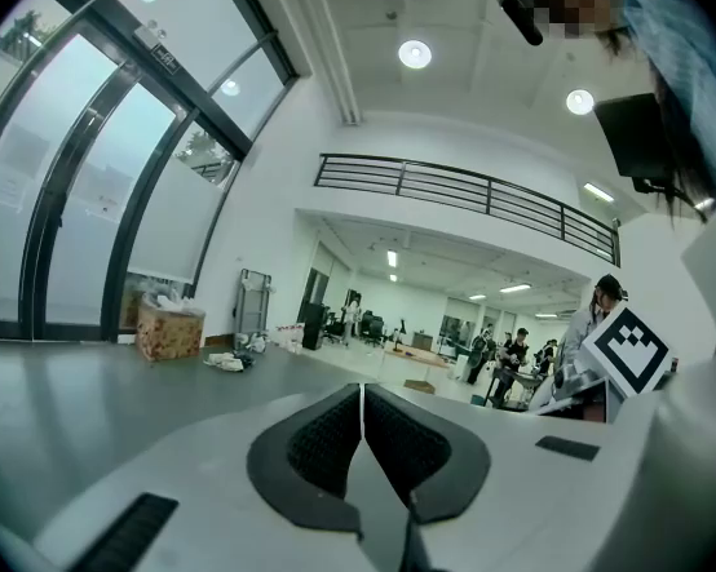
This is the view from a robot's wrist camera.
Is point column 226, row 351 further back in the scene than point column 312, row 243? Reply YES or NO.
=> NO
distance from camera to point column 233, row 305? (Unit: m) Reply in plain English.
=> The range from the camera to point column 233, row 305 is 2.42 m.
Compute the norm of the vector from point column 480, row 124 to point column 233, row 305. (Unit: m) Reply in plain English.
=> A string stretched from point column 480, row 124 to point column 233, row 305 would measure 5.52 m.
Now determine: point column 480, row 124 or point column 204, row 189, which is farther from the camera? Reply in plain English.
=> In terms of distance to the camera, between point column 480, row 124 and point column 204, row 189 the larger belongs to point column 480, row 124.
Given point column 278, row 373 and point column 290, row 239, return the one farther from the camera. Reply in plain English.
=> Ranking point column 278, row 373 and point column 290, row 239 by depth, the farther comes out as point column 290, row 239.
